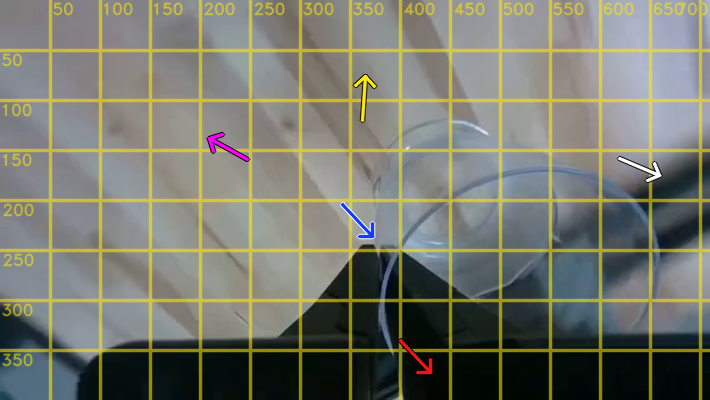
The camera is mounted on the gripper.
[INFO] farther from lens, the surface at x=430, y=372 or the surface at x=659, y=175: the surface at x=659, y=175
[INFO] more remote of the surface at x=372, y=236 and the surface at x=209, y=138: the surface at x=372, y=236
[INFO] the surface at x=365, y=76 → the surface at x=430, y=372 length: 22.2 centimeters
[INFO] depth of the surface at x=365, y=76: 25.4 centimeters
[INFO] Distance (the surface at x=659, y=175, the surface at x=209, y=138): 36.9 centimeters
